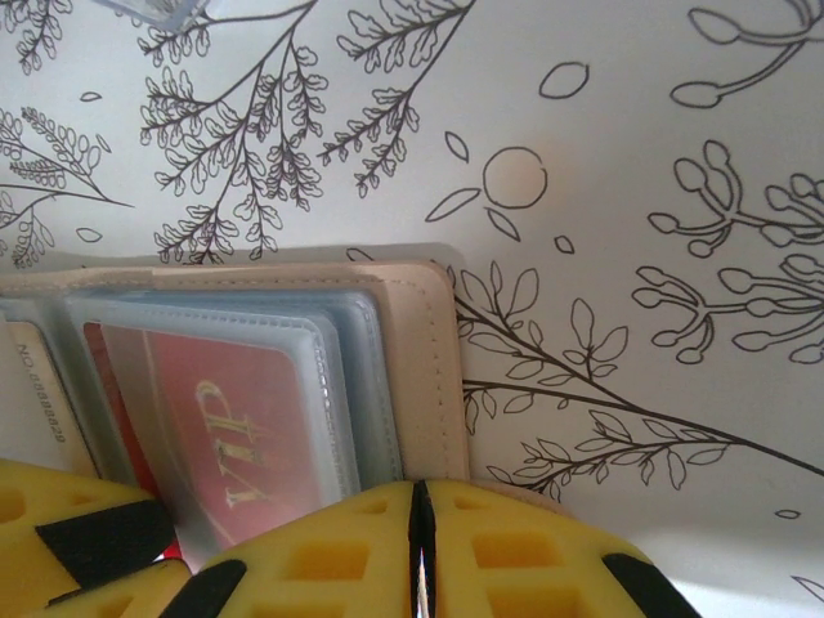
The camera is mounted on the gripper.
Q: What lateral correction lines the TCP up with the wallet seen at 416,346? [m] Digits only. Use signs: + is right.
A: -0.001
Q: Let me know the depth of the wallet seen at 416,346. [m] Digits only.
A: 0.080
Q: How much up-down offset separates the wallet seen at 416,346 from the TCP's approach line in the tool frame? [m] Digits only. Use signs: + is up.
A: 0.032
